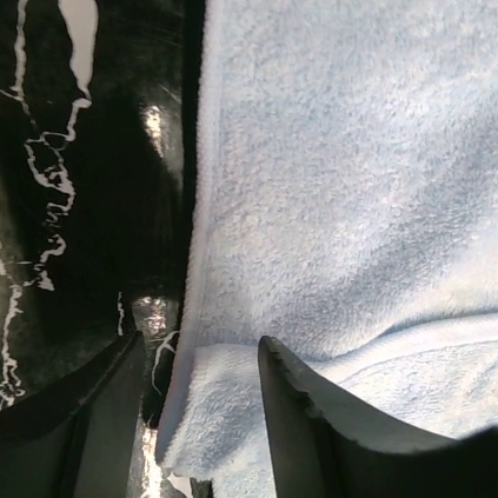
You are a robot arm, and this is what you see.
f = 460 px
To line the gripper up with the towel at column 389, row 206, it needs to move 64 mm right.
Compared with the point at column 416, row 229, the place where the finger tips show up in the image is lower.
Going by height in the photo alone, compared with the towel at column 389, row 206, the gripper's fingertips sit lower.
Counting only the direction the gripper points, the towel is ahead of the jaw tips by 40 mm.
